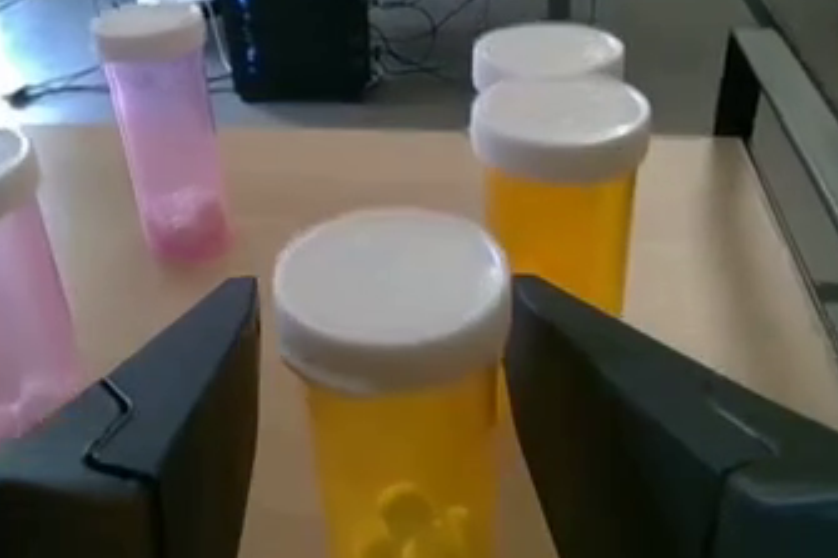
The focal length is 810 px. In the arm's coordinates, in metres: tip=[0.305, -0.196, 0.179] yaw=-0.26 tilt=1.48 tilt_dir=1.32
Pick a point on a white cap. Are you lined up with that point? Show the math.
White cap: pixel (296, 346)
Going straight down, the gripper lands at: (420, 547)
Error right in the picture ≈ -0.011 m
Error up in the picture ≈ -0.021 m (as if seen from straight overhead; perspective puts the point's pixel above the landing spot)
Picture right, in the arm's axes = (cos(yaw), sin(yaw)) = (cos(-0.26), sin(-0.26)) = (0.966, -0.257)
Picture up, in the arm's axes = (-sin(yaw), cos(yaw)) = (0.257, 0.966)
Move = error right × picture right + error up × picture up = -0.011 × (0.966, -0.257) + (-0.021) × (0.257, 0.966) = (-0.016, -0.017) m
Target = tip + move = (0.305, -0.196) + (-0.016, -0.017) = (0.289, -0.213) m
Length of the move = √((-0.016)² + (-0.017)²) = 0.023 m
Lined up (within 0.02 m)? 0.023 ≥ 0.02, so no
